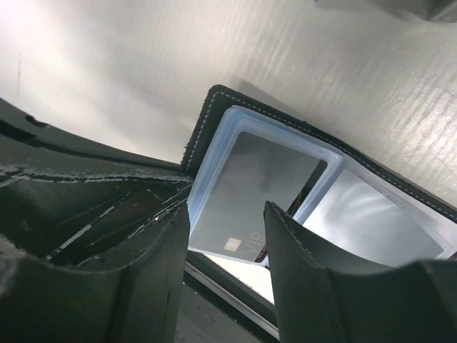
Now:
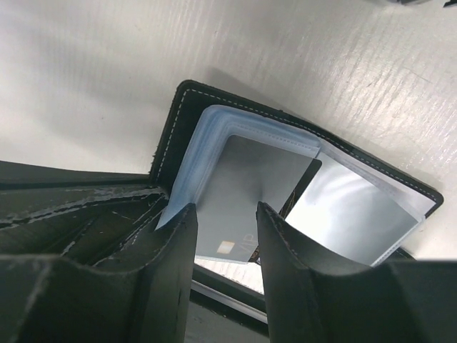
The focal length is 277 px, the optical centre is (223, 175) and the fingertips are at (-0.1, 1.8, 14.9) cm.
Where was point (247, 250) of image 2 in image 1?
[253, 249]
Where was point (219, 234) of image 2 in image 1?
[226, 229]
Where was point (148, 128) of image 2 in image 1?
[184, 127]
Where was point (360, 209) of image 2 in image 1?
[383, 232]
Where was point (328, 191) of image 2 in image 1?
[350, 209]
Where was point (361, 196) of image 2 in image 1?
[385, 218]
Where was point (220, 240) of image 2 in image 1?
[227, 236]
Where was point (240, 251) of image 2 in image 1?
[246, 249]
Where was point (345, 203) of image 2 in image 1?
[368, 224]
